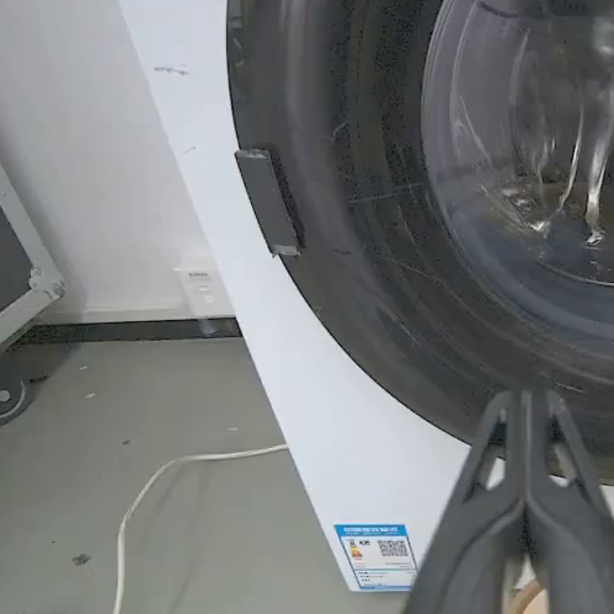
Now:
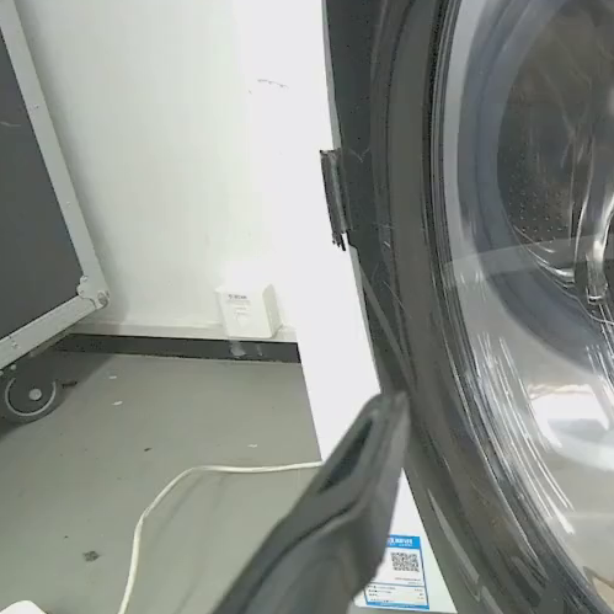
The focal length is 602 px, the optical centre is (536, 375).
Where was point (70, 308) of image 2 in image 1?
[25, 303]
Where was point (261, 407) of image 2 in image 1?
[235, 388]
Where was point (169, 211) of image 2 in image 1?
[112, 191]
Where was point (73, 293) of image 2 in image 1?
[25, 287]
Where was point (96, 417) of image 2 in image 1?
[70, 414]
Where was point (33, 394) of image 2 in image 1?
[2, 395]
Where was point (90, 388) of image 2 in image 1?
[60, 382]
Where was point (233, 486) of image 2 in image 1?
[216, 475]
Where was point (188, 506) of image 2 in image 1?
[173, 500]
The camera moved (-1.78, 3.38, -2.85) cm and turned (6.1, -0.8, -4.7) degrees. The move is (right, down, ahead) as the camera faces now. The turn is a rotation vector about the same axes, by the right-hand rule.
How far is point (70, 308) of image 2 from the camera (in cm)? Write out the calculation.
In image 1: (25, 303)
Lens distortion: too large to triangulate
Depth ≈ 98.3 cm
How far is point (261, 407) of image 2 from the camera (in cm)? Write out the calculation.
In image 1: (235, 388)
Lens distortion: small
With the camera's turn undone = (235, 388) rotated by (-6.1, 0.8, 4.7) degrees = (241, 428)
Disparity in y = 428 - 407 = 21 px
Pixels from centre = 428 - 375 = 53 px
Depth = (focal length * move down - pixels from centre * move ahead) / disparity = (602 * 3.38 - 53 * (-2.85)) / 21 = (2034.76 - (-151.05)) / 21 = 2185.81 / 21 = 104.1 cm
